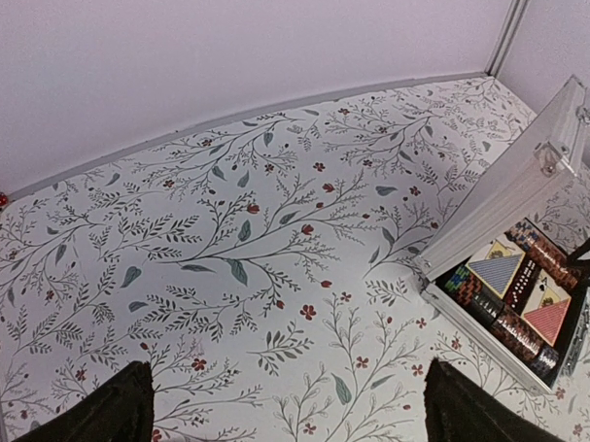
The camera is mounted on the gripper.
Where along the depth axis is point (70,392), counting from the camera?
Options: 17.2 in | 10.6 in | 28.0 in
10.6 in
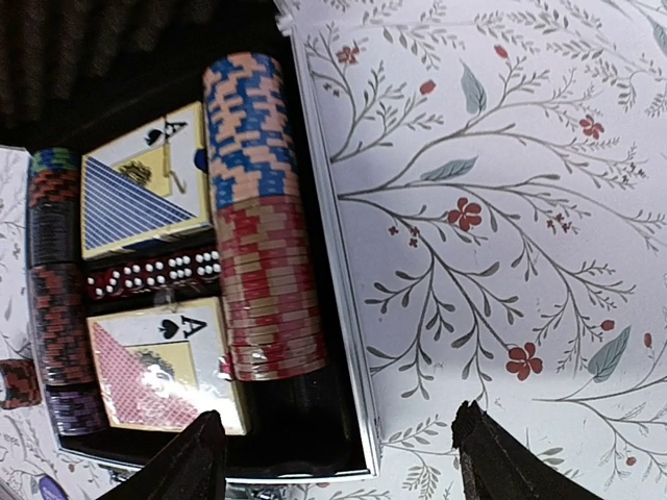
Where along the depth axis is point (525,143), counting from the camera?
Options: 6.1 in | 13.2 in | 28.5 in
6.1 in
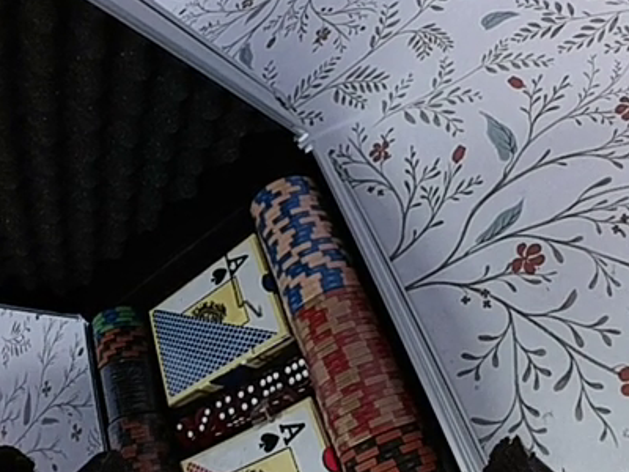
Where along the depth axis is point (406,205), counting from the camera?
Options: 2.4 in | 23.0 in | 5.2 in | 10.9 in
10.9 in
